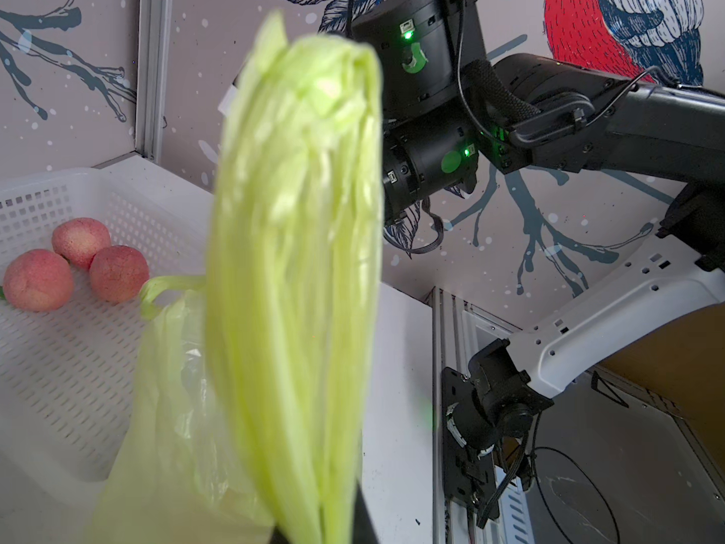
1. Please report how much more distance separates the camera from the point at <143, 94> than from the point at <631, 274>.
[A] 0.40 meters [B] 0.26 meters
[B] 0.26 meters
2. Please report how much more distance separates the camera from the point at <427, 313> than from the point at <647, 140>.
[A] 0.14 meters [B] 0.47 meters [C] 0.86 meters [D] 0.26 meters
[B] 0.47 meters
3. Please report how much more distance separates the camera from the point at <664, 469> than from the point at <668, 15>.
[A] 0.16 meters [B] 0.09 meters
[A] 0.16 meters
4. Please tell me the depth of the point at <576, 506> as seen from the camera.
[A] 1.45 meters [B] 0.53 meters [C] 0.88 meters [D] 2.38 meters
[B] 0.53 meters
